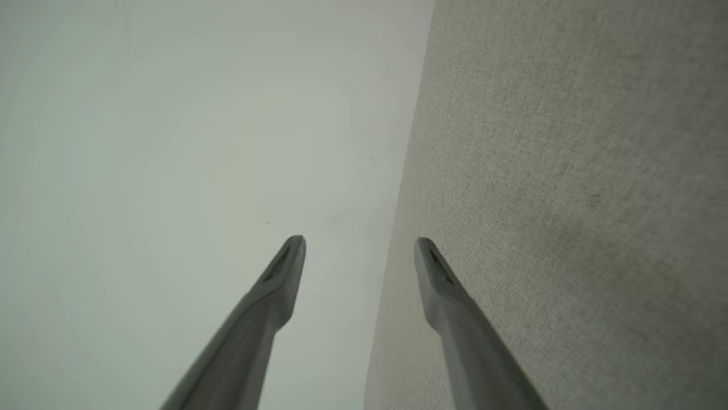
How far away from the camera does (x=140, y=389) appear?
68.2cm

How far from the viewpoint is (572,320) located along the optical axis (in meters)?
0.12

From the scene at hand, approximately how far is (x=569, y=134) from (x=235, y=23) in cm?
53.3

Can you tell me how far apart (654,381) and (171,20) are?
0.65 m

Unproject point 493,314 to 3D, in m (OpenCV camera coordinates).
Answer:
(0.078, 0.065, 0.166)

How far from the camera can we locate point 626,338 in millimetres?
96

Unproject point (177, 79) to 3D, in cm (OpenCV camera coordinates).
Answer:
(-32.0, -21.6, 47.9)

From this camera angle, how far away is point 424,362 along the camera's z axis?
26.4 centimetres

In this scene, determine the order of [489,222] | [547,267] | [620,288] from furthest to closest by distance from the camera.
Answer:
[489,222]
[547,267]
[620,288]

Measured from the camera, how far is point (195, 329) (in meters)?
0.64

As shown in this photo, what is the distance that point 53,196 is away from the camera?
20.21 inches

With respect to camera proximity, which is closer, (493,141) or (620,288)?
(620,288)

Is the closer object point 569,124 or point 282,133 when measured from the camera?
point 569,124

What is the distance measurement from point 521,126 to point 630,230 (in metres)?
0.08

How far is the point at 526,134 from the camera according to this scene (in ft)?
0.48

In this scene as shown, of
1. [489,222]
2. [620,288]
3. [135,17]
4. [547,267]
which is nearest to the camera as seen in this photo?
[620,288]

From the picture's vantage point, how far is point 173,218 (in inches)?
21.97

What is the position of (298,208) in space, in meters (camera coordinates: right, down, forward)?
(-0.130, 0.008, 0.577)

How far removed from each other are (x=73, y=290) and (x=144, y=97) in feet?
1.47

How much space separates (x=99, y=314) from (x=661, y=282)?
2.879ft

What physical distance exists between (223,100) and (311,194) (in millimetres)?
232

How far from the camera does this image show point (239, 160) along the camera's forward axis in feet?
1.76

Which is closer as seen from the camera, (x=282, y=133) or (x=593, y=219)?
(x=593, y=219)
